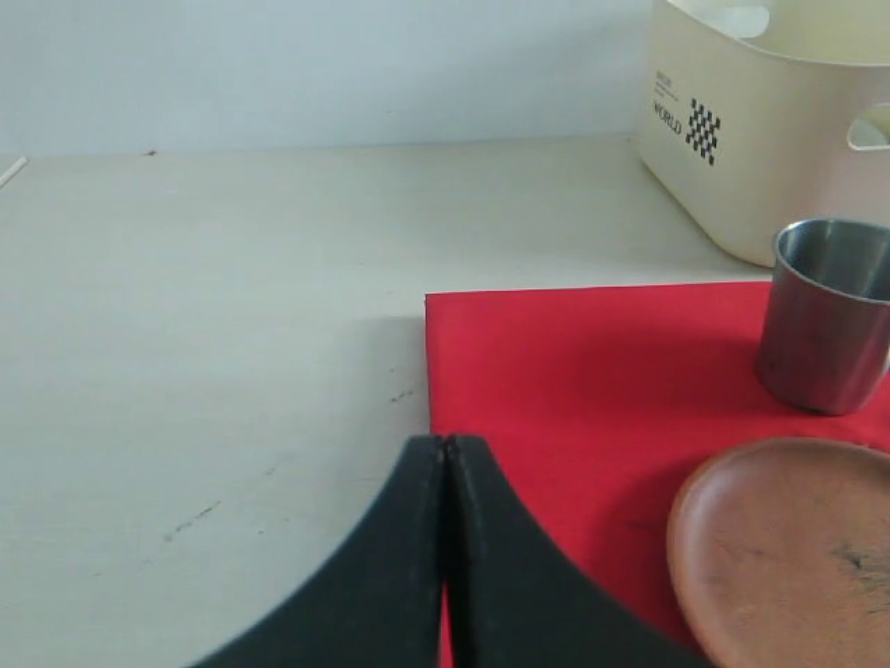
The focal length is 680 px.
Does reaching the cup mean moving the hand left or right?

right

Project the fingertip-to-cup vector onto the approach axis: how long is it?

192 millimeters

